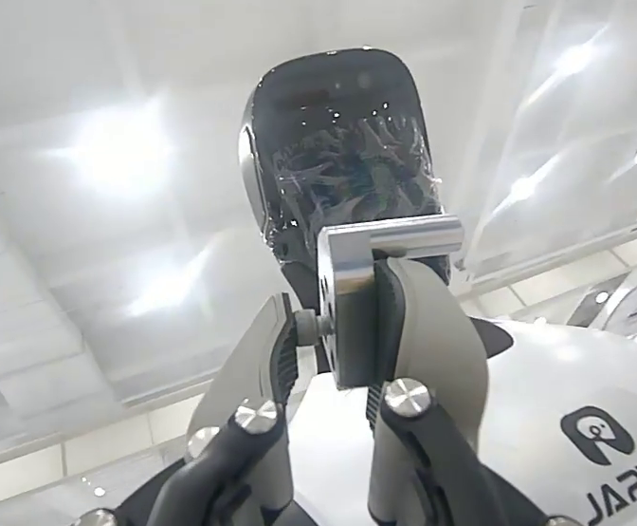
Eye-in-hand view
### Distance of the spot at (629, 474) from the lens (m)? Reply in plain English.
That's 0.21 m.

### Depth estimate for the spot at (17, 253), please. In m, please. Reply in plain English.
Estimated at 3.83 m.

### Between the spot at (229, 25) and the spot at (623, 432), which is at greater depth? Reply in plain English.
The spot at (229, 25) is the more distant one.

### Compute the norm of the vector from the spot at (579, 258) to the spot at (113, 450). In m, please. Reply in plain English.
6.15 m or so.

